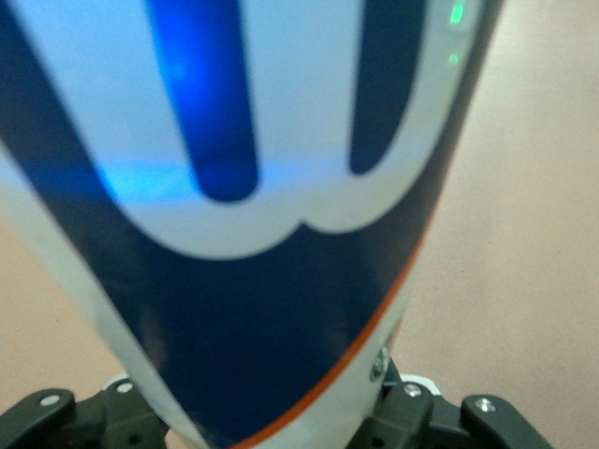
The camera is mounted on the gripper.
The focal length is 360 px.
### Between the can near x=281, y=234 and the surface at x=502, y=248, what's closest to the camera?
It looks like the can near x=281, y=234 is nearer.

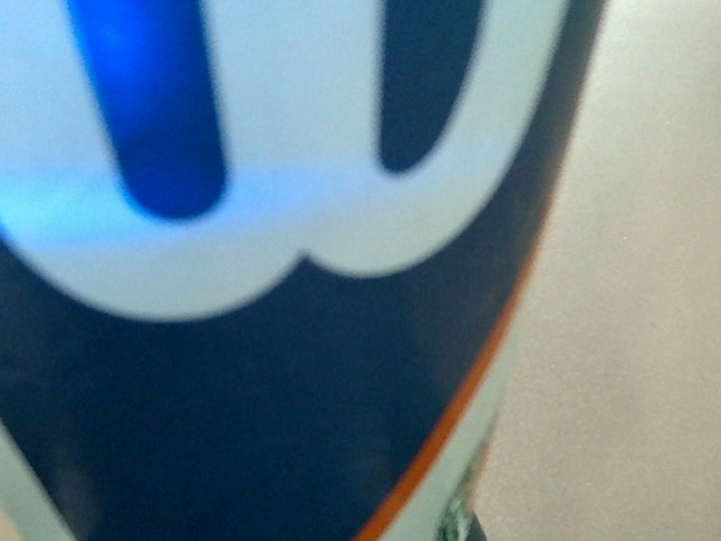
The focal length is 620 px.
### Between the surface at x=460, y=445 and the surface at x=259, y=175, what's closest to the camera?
It looks like the surface at x=259, y=175 is nearer.

